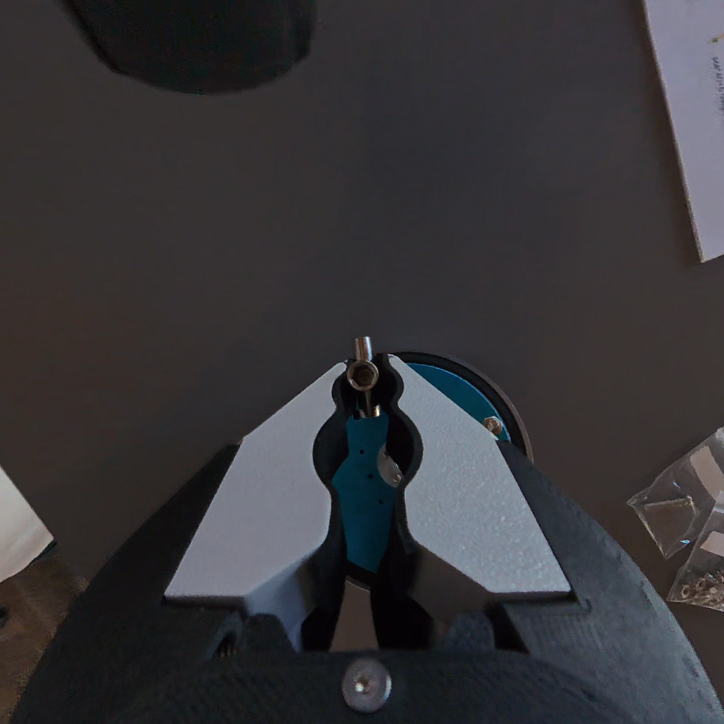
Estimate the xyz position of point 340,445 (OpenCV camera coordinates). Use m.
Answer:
(-0.005, 0.023, 0.106)

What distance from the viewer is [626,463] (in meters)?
0.186

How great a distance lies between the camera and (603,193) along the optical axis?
177mm

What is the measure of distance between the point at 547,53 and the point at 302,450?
0.605 ft

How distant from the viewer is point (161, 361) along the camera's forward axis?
0.177m

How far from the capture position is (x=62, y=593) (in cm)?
137.7

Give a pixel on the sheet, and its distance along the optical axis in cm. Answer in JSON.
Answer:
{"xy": [706, 143], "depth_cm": 17.6}

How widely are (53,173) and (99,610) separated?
175 millimetres

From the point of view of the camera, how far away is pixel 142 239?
0.173m

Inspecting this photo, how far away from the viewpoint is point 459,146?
0.571 ft

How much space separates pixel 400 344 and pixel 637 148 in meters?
0.127

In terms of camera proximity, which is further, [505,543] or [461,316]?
[461,316]

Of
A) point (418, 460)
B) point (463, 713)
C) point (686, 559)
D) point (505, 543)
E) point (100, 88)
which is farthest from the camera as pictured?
point (686, 559)

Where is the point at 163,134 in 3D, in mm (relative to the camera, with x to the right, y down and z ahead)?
(-77, -87, 170)

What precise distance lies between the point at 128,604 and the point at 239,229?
0.146m

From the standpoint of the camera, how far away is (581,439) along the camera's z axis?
0.184 meters

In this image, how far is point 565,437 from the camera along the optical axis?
0.604ft

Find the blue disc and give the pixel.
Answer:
[460, 393]

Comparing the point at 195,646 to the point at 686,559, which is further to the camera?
the point at 686,559

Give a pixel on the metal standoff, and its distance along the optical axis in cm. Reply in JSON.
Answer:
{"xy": [362, 374], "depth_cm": 12.7}
